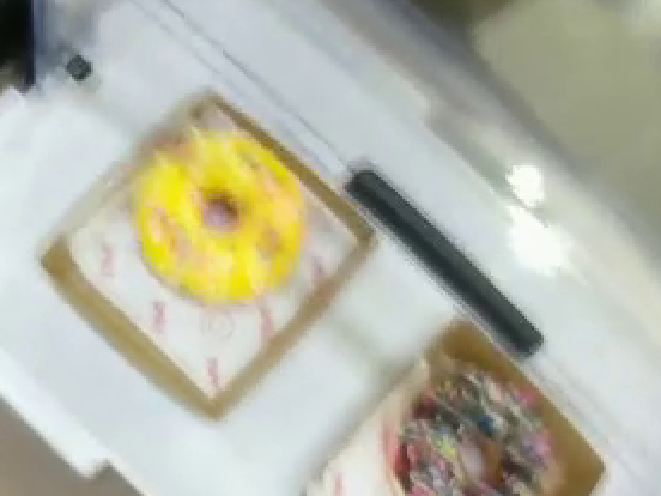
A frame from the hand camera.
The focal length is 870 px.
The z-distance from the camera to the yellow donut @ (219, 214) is 47 cm.
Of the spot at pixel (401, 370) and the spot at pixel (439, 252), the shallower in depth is the spot at pixel (439, 252).
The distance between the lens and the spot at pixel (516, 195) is 34 cm.
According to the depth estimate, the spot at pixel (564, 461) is 48 cm from the camera.
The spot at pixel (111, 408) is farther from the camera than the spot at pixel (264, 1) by 11 cm.
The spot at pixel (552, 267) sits 33 cm from the camera.
